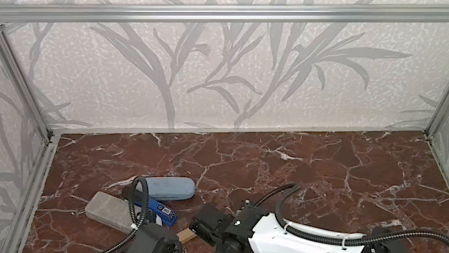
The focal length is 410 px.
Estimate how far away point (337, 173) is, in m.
1.15
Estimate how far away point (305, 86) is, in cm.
117.2
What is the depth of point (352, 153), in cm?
119.2
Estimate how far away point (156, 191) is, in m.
1.06
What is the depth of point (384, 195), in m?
1.09
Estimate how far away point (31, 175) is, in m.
1.20
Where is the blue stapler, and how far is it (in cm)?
(135, 196), 103.9 cm
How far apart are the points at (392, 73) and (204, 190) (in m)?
0.62
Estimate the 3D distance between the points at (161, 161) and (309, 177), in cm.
42.5
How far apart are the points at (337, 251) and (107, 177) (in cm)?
76.0
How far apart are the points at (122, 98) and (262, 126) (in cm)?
43.3
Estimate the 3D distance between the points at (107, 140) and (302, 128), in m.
0.60
